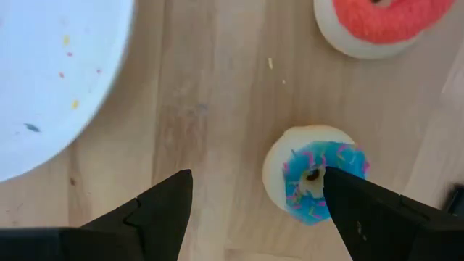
Looking at the image, does the tiny blue donut @ (311, 180) sit to the right of the end effector?
A) Yes
B) No
Answer: A)
In the hand cam, gripper up or down to aim squarely at the tiny red donut @ (385, 21)?
A) up
B) down
Answer: A)
is the gripper right of the tiny red donut @ (385, 21)
A) No
B) Yes
Answer: A)
